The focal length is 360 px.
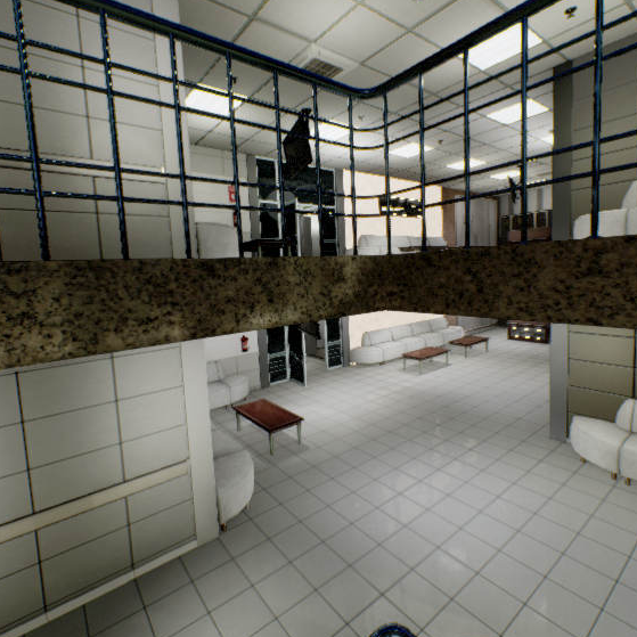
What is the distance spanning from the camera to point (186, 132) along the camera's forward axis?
13.9 feet

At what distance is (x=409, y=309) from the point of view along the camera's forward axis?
1.86 metres

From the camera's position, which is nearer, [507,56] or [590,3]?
[590,3]

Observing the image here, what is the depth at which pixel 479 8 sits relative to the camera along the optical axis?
4692 millimetres

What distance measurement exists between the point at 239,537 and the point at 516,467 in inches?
179

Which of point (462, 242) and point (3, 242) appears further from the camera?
point (462, 242)

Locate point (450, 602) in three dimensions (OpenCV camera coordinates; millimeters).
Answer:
(1351, 2888, 3864)

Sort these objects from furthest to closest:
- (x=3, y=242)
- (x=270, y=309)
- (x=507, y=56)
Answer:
1. (x=507, y=56)
2. (x=3, y=242)
3. (x=270, y=309)

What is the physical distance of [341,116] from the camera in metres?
7.90

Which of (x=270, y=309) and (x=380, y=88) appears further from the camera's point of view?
(x=380, y=88)

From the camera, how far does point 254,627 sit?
3.69 m

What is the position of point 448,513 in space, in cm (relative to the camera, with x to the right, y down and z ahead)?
(180, 269, 519)

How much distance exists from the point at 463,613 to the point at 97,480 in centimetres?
401

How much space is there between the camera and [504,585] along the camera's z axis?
4033 mm

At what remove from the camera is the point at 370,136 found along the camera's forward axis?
917 cm

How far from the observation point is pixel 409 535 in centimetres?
482

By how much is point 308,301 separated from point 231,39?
5.33 metres

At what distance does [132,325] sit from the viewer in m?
1.22

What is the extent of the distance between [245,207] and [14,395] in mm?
3387

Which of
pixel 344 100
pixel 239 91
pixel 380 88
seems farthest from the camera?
pixel 344 100

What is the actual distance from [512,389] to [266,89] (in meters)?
9.35

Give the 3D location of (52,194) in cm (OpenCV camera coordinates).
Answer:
(-94, -44, 126)

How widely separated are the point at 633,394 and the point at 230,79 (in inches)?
296
